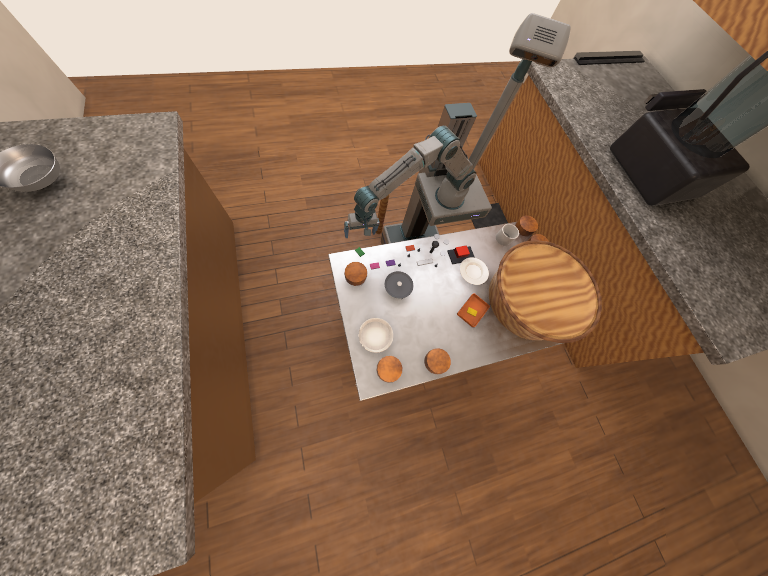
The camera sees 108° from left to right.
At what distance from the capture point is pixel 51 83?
2.238m

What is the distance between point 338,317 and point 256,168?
1.604 m

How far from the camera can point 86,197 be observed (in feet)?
4.036

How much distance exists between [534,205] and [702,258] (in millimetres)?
1057

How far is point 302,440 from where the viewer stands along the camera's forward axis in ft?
5.933

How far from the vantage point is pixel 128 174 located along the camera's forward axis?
1297 mm

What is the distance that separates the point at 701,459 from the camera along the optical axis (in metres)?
2.079

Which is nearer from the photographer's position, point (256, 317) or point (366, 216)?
point (366, 216)

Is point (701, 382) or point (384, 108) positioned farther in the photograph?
point (384, 108)

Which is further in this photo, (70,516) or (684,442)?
(684,442)

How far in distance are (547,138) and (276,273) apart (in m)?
2.298

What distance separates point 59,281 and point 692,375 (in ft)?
13.529

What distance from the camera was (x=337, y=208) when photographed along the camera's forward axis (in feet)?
8.154

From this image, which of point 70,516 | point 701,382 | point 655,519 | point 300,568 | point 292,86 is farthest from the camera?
point 292,86

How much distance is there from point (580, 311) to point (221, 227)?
88.02 inches

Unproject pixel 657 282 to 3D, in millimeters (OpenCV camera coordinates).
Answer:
(1539, -31, 1558)

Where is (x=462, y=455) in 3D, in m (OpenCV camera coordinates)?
(0.536, 1.144, 1.891)

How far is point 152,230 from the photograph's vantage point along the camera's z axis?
121.3 centimetres

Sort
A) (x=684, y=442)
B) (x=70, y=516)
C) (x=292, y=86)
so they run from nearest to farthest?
(x=70, y=516), (x=684, y=442), (x=292, y=86)

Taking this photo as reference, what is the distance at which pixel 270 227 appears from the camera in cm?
233.6

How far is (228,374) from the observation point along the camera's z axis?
5.214 feet

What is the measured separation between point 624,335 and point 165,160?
2818mm

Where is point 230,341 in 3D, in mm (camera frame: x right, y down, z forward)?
(-954, 332, 1720)
